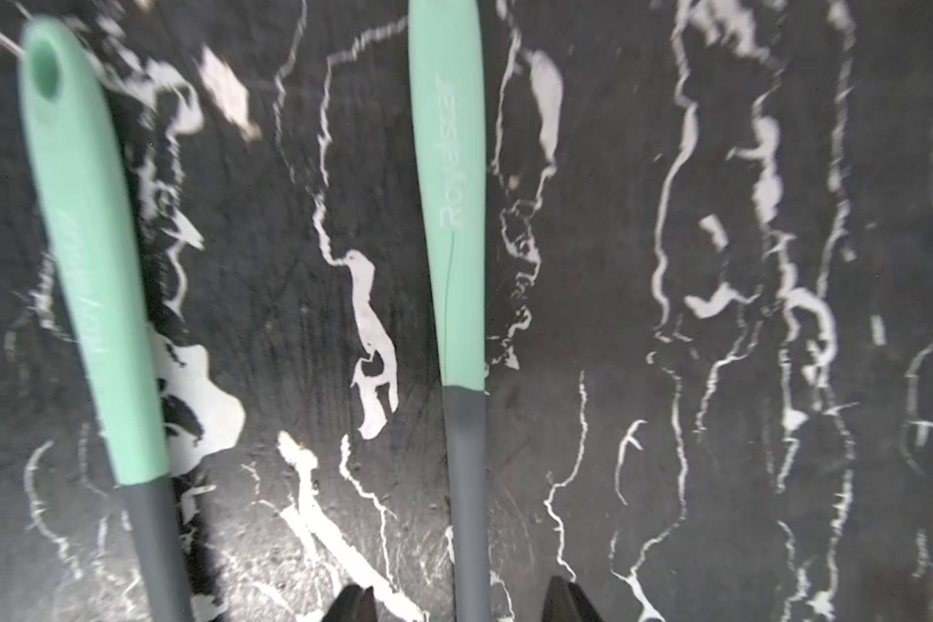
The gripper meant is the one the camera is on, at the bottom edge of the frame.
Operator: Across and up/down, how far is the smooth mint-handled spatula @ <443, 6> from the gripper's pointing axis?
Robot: Go 1 centimeter to the left and 11 centimeters up.
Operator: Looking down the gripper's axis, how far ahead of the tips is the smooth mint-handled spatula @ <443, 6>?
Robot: About 8 centimeters, forward only.
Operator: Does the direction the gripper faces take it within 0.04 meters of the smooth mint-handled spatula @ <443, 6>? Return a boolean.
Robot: False
